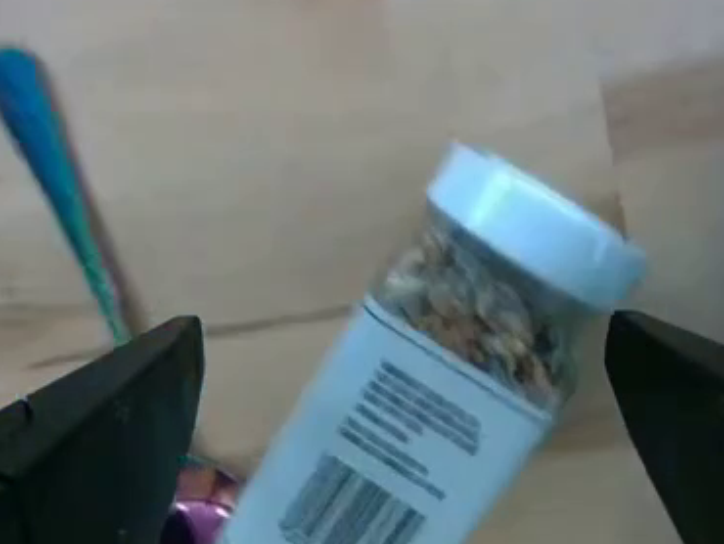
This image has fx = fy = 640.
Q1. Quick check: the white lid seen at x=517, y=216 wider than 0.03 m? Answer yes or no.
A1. no

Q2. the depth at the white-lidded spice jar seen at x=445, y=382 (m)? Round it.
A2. 0.12 m

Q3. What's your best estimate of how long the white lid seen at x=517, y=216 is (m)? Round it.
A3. 0.04 m

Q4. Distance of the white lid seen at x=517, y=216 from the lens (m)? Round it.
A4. 0.11 m

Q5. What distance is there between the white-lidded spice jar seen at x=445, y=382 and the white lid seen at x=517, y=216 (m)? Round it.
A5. 0.03 m

